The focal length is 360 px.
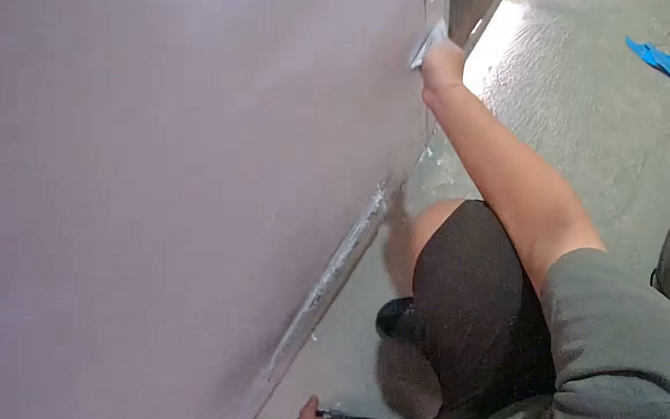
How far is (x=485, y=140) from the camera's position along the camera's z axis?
1.240 feet

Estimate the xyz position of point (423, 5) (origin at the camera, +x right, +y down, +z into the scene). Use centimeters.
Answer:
(11.6, -28.5, 43.0)

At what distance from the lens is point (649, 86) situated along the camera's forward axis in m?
0.730

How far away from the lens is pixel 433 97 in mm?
426

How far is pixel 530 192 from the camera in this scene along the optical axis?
334 mm

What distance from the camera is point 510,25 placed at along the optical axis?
891 millimetres

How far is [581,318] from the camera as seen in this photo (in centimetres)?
20.1

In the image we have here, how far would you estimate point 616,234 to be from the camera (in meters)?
0.691

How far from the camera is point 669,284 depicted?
0.555 meters

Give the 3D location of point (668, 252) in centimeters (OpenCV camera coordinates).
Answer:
(80.0, 14.4, 58.6)

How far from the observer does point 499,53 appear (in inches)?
34.92

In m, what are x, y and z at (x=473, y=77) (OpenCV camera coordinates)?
(0.377, -0.364, 0.882)
